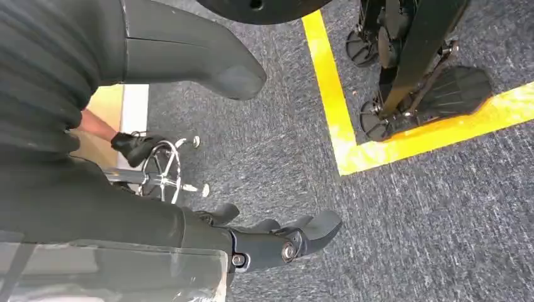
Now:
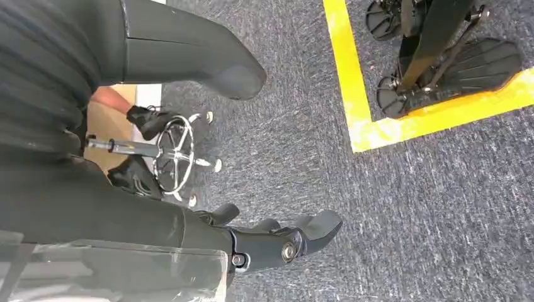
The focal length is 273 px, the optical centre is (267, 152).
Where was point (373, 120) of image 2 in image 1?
[357, 143]
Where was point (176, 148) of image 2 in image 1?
[163, 174]
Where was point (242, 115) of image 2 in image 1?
[229, 139]
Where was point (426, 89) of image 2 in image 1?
[406, 114]
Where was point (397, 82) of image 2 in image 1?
[379, 107]
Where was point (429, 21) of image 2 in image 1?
[405, 55]
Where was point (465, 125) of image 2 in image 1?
[445, 147]
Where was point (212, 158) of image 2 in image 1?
[199, 183]
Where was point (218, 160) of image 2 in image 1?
[206, 185]
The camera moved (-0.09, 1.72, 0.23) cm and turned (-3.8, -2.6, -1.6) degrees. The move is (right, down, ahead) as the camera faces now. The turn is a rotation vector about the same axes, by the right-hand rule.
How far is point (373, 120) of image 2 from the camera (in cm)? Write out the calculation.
Same point in image 1: (357, 143)
Lens distortion: small
With the camera's turn undone = (357, 143) rotated by (3.8, 2.6, 1.6) degrees = (372, 127)
Parallax in y = 127 - 120 = 7 px, too small to triangulate
Depth ≈ 62.1 cm
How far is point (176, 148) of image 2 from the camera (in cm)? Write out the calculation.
Same point in image 1: (163, 174)
Lens distortion: small
With the camera's turn undone = (163, 174) rotated by (3.8, 2.6, 1.6) degrees = (177, 153)
Parallax in y = 153 - 148 = 5 px, too small to triangulate
Depth ≈ 103.2 cm
